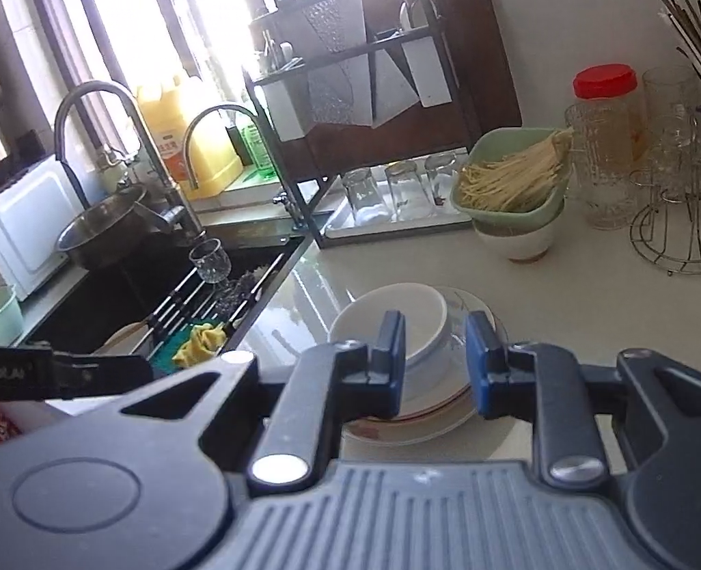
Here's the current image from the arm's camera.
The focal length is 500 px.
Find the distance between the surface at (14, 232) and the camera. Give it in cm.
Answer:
110.6 centimetres
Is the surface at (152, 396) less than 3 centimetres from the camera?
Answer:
no
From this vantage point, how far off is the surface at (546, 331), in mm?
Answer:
511 millimetres
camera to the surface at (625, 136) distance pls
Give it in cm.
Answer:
53.1 centimetres
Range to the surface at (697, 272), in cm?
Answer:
46.7 centimetres
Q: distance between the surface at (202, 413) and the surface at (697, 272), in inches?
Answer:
22.2 inches
